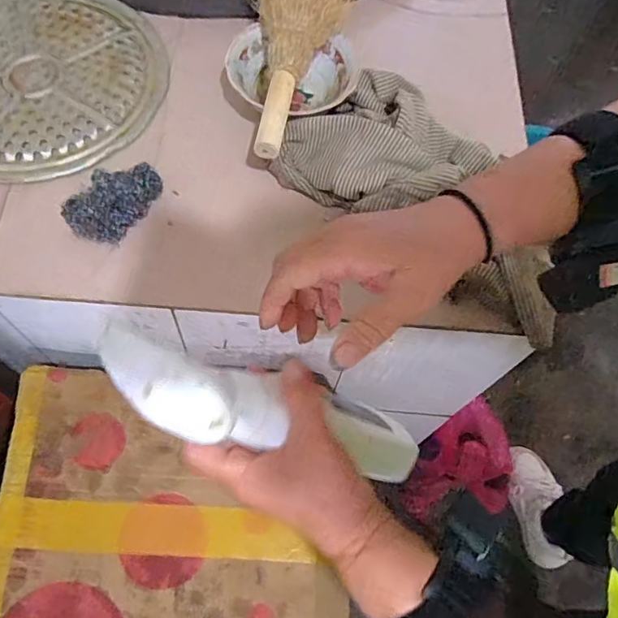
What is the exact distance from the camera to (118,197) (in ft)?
1.664

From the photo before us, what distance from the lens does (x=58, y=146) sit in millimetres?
584

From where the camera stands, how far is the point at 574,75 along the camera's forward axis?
1801mm

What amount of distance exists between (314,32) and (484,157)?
9.09 inches

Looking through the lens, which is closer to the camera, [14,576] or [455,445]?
[14,576]

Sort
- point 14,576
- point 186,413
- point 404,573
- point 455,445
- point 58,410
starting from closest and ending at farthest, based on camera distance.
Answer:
point 186,413 → point 404,573 → point 14,576 → point 58,410 → point 455,445

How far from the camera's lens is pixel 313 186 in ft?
1.860

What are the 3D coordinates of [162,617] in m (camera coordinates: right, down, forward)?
(-0.160, 0.338, 0.517)

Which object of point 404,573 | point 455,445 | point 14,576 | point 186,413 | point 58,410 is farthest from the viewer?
point 455,445

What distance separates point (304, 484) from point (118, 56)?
2.042 feet

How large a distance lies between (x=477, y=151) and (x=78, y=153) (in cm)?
45.6

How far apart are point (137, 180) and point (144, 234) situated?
0.058 m

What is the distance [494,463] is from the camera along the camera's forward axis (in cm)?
96.4

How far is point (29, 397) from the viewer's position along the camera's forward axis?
1.950 ft

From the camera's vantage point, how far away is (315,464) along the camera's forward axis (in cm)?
27.2

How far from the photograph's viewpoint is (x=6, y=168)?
1.846 feet

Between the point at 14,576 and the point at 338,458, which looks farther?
the point at 14,576

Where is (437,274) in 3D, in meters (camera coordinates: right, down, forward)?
(0.068, -0.017, 0.273)

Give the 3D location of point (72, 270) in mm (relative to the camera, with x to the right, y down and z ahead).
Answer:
(-248, -39, 516)

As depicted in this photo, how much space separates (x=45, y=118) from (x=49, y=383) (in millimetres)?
319

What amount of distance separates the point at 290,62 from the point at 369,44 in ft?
0.647

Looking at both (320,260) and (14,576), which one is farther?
(14,576)

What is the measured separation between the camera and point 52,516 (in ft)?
1.806
